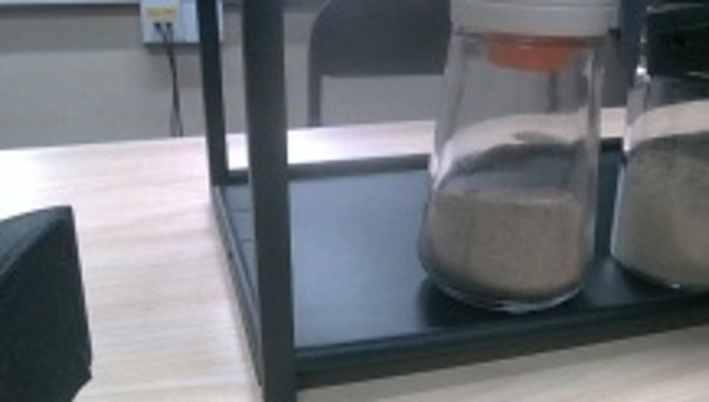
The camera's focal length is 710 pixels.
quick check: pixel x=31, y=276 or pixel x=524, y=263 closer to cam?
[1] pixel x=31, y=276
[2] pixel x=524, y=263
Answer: [1]
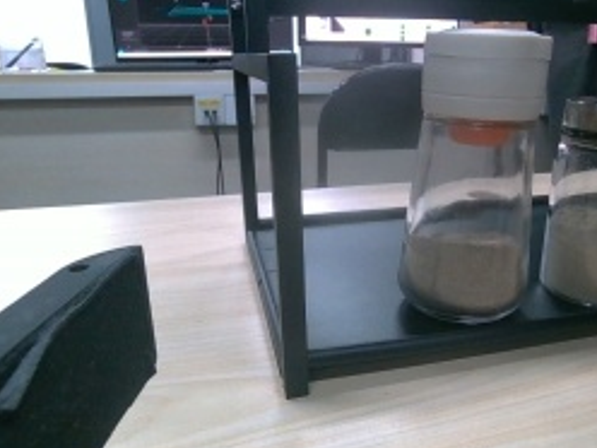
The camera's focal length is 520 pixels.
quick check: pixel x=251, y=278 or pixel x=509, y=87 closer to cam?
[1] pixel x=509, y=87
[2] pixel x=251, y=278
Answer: [1]
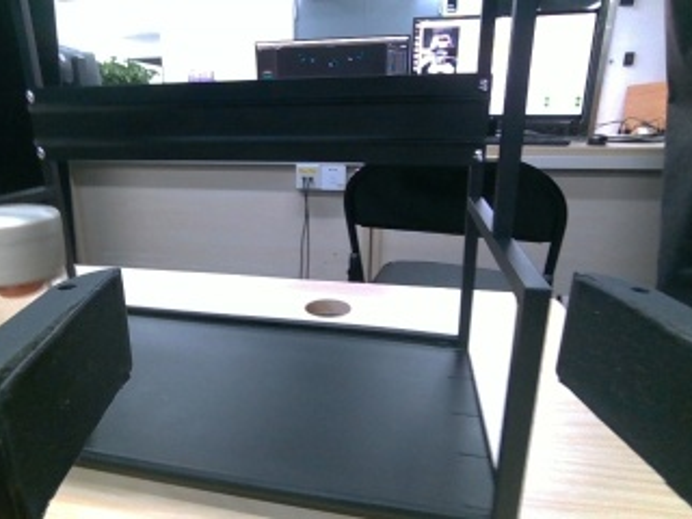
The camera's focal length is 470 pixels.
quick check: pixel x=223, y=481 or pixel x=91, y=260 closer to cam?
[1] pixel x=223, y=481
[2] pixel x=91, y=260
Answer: [1]
